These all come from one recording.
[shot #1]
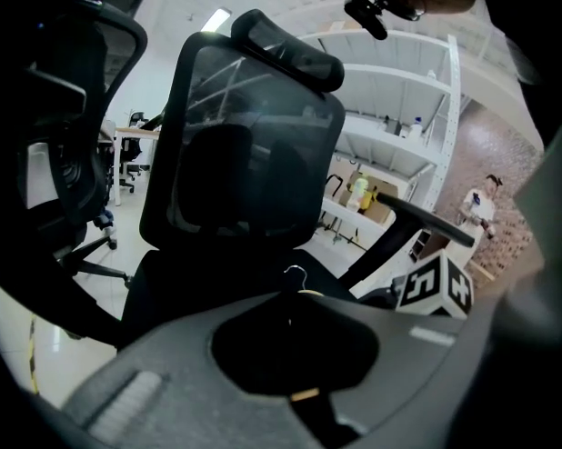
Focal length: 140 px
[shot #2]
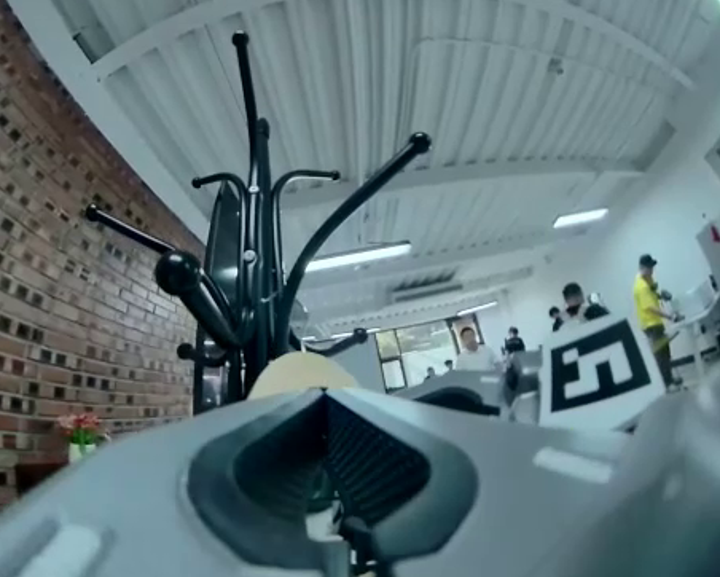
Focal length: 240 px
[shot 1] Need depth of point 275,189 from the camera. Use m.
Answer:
0.34
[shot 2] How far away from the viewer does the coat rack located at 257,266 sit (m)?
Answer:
0.20
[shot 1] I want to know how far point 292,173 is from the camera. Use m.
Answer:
0.35
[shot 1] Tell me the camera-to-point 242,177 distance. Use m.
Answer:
0.29
